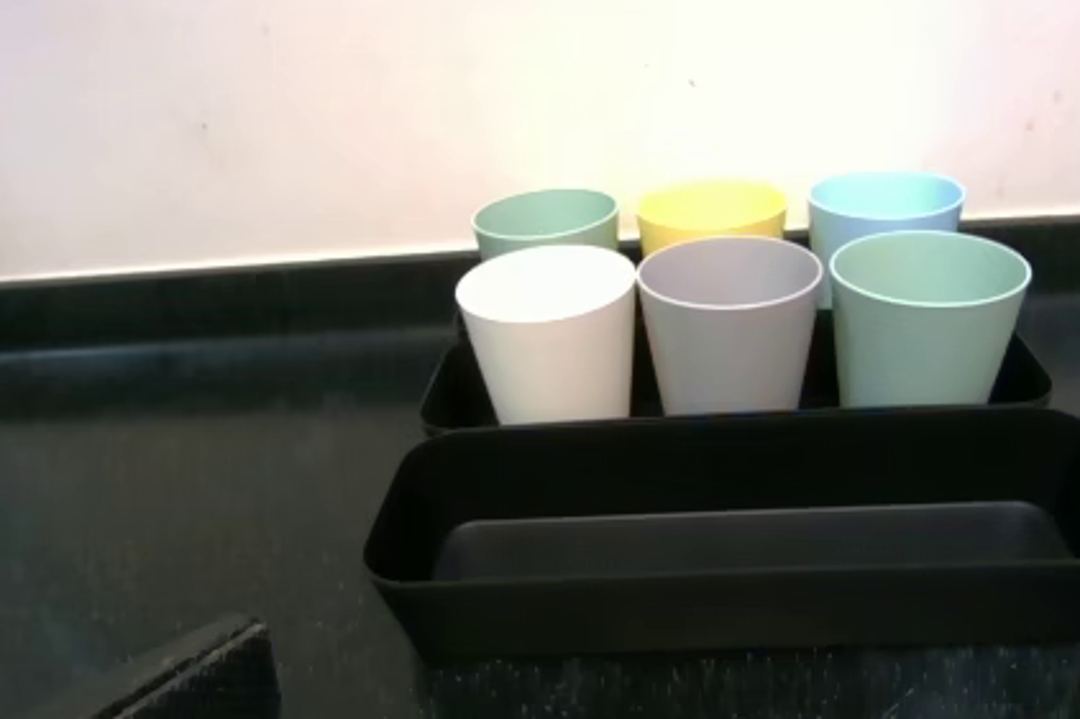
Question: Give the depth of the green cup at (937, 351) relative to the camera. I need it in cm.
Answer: around 31.3 cm

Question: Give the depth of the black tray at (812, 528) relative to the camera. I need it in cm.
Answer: around 33.1 cm

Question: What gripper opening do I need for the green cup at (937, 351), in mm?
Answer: around 66 mm

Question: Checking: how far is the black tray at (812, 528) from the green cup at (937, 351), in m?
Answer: around 0.083 m

